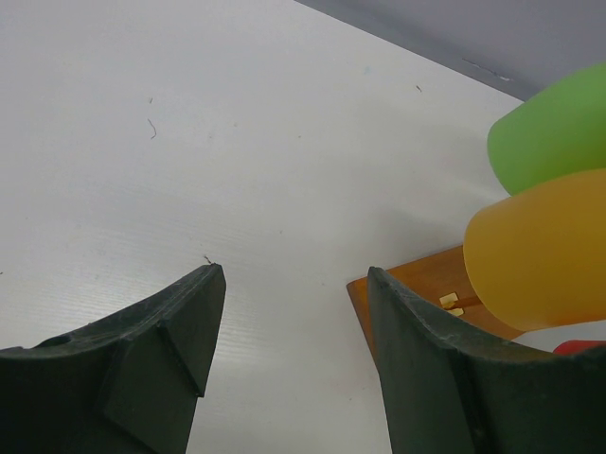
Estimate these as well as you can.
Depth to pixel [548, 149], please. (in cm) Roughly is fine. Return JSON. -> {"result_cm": 22}
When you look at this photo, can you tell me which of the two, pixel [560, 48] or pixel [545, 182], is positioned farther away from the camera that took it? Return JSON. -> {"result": "pixel [560, 48]"}
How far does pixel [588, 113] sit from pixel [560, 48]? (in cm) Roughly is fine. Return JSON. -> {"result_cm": 48}
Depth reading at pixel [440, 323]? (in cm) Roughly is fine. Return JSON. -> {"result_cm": 9}
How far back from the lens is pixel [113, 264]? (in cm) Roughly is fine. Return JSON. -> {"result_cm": 32}
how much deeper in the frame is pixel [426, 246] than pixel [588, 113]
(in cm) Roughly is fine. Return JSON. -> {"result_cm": 25}
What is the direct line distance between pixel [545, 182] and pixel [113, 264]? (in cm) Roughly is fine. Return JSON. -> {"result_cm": 33}
